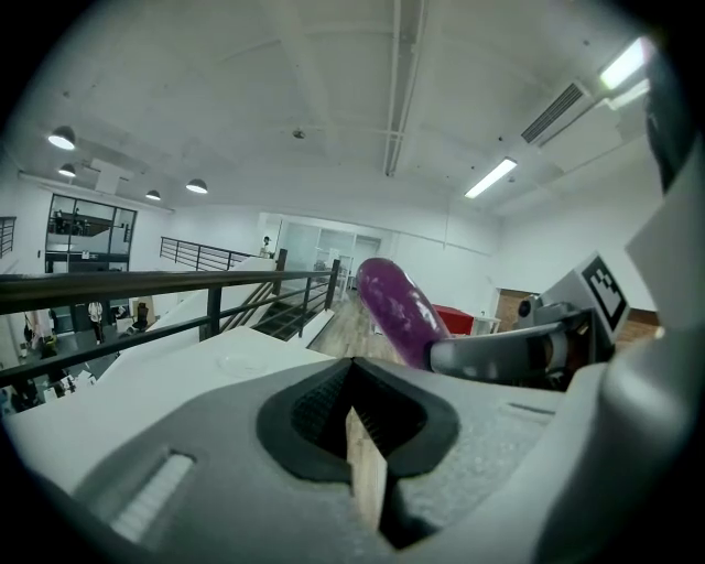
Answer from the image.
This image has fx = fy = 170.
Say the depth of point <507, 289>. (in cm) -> 292.4 centimeters
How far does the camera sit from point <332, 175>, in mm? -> 3582 millimeters
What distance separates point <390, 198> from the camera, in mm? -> 3516 millimeters
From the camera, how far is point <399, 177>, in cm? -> 345.0 centimeters
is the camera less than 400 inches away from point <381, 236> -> yep
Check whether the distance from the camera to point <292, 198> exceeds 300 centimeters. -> yep
